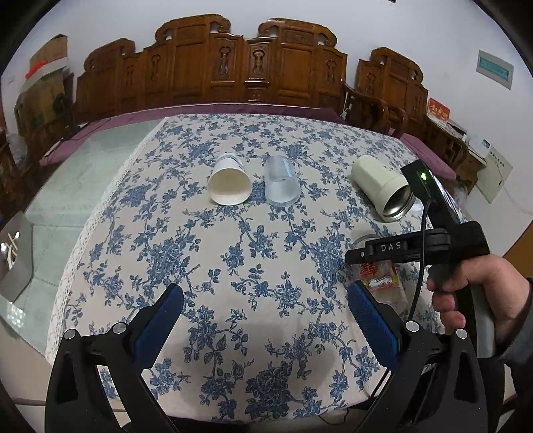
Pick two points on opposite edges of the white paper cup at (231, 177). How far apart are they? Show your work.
Physical size ≈ 6.6 cm
Endpoints: (207, 189), (245, 171)
Size in the image = √((245 − 207)² + (189 − 171)²) = 42 px
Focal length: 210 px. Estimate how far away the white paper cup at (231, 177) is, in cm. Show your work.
Distance from the camera = focal length × physical size / size in the image = 210 × 6.6 / 42 = 33.0 cm
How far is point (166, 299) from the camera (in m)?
0.092
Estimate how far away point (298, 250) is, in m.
0.288
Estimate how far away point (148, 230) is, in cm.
28.5
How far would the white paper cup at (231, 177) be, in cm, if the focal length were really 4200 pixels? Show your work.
Distance from the camera = focal length × physical size / size in the image = 4200 × 6.6 / 42 = 660.0 cm
